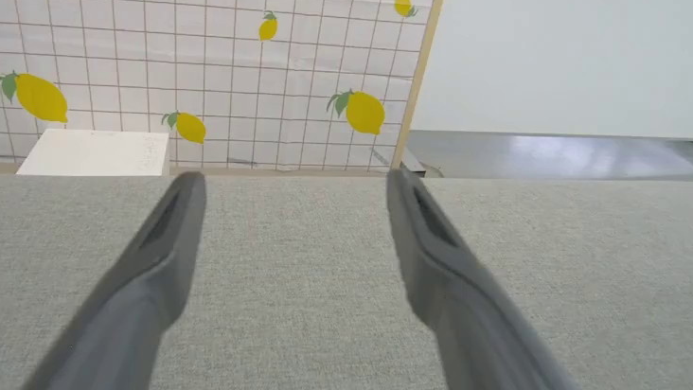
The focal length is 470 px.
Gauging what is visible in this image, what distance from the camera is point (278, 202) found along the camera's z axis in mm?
361

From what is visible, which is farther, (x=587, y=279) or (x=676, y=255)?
(x=676, y=255)

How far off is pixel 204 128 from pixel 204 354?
0.684 m

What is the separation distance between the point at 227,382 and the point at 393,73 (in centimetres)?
74.8

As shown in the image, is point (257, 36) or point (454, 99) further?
point (454, 99)

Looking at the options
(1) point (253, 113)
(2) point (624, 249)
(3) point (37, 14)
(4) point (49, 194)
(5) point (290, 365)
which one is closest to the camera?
(5) point (290, 365)

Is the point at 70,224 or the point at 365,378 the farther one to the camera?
the point at 70,224

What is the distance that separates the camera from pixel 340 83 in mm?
872

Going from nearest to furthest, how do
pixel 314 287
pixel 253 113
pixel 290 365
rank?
pixel 290 365 → pixel 314 287 → pixel 253 113

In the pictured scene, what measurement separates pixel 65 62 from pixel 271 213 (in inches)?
24.00

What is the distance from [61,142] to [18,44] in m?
0.178

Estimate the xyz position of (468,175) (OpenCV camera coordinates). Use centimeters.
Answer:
(29.2, -5.1, 120.2)

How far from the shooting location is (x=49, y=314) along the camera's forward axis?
0.234 m

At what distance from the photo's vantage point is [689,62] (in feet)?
4.174

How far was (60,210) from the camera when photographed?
30.6 centimetres

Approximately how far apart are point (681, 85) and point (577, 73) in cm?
32.8

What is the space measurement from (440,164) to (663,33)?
24.32 inches

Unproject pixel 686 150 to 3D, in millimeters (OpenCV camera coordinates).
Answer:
(1039, -143, 1566)

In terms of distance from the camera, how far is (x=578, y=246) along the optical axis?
37.4cm

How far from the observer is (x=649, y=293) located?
0.340m

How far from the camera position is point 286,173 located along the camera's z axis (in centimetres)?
95.6

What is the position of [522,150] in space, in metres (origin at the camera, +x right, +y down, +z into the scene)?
(0.482, -0.130, 1.377)

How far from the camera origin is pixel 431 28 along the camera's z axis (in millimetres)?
854
